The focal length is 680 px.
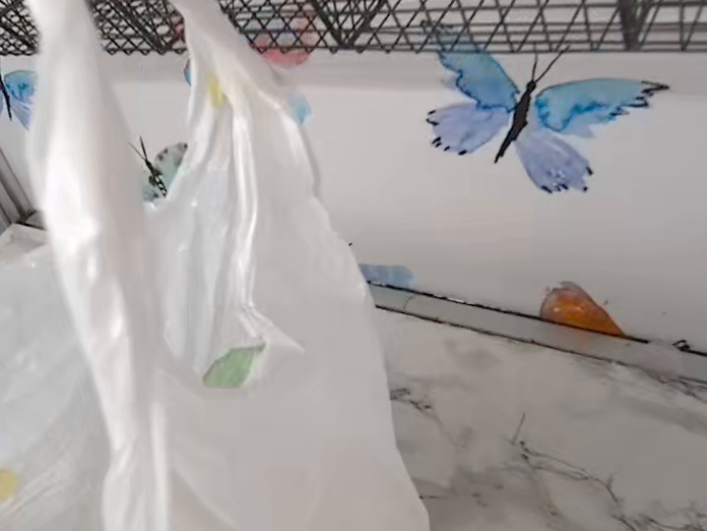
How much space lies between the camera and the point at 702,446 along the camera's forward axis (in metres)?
0.452

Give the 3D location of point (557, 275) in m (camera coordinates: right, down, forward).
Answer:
(0.140, 0.009, 0.536)

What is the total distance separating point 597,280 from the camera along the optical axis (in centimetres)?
52.2

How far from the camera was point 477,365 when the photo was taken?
0.519 metres

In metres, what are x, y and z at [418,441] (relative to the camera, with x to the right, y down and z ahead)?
(0.041, 0.114, 0.479)

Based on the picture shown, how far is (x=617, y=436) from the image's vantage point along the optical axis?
464 millimetres

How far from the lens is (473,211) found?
53.3 cm

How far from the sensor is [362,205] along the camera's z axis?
57.9cm

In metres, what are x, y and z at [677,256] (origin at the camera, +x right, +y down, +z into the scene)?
(0.197, -0.002, 0.486)

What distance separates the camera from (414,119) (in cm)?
51.0

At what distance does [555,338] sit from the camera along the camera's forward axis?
0.533m

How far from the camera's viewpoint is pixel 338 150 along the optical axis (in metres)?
0.556
